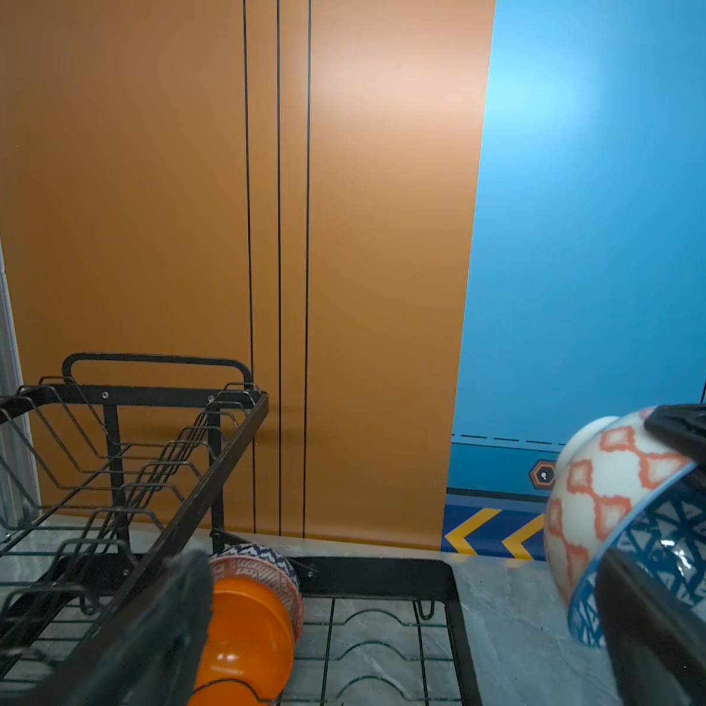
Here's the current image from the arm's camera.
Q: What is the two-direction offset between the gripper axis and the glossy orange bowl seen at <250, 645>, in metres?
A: 0.134 metres to the left, 0.287 metres down
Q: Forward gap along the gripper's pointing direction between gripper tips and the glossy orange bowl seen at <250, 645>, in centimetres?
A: 14.0 centimetres
